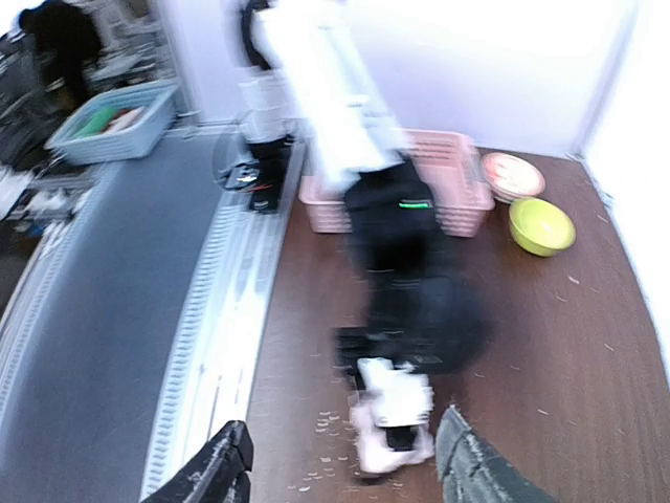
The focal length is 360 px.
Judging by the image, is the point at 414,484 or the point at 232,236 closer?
the point at 414,484

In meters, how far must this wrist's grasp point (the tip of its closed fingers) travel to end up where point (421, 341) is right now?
0.17

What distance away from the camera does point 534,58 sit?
638mm

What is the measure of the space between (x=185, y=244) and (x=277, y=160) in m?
0.23

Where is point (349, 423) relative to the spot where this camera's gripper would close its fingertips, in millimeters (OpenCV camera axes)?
(10, 168, 326)

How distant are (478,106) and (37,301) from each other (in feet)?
3.48

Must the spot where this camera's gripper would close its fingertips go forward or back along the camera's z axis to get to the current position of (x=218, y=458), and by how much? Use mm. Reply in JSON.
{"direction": "back", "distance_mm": 23}

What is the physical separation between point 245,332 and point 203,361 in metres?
0.07

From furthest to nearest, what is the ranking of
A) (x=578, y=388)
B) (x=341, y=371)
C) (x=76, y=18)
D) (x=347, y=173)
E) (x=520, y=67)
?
(x=76, y=18)
(x=520, y=67)
(x=578, y=388)
(x=341, y=371)
(x=347, y=173)

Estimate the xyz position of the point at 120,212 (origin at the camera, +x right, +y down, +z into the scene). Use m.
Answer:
(-0.464, -0.079, 0.651)

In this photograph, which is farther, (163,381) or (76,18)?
(76,18)

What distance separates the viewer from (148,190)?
68.6 centimetres

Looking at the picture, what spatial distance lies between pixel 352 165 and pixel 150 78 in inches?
46.07

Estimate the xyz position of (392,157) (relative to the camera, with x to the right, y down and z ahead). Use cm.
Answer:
(4.0, -7.1, 26.8)

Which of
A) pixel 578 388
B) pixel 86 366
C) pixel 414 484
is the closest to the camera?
pixel 414 484

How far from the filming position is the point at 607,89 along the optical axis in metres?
0.63

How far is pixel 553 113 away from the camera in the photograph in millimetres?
741

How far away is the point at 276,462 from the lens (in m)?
0.39

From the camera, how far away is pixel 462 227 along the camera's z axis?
0.58m

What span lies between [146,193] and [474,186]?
658 mm

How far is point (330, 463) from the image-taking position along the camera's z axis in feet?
1.27

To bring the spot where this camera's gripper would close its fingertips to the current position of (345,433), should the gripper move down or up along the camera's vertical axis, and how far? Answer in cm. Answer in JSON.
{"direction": "down", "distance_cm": 17.9}

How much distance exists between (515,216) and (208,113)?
74.5 centimetres

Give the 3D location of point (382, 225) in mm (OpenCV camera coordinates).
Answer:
(31, -17, 258)

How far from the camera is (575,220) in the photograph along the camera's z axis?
62.0cm

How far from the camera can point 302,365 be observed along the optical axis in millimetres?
468

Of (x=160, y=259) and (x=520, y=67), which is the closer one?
(x=160, y=259)
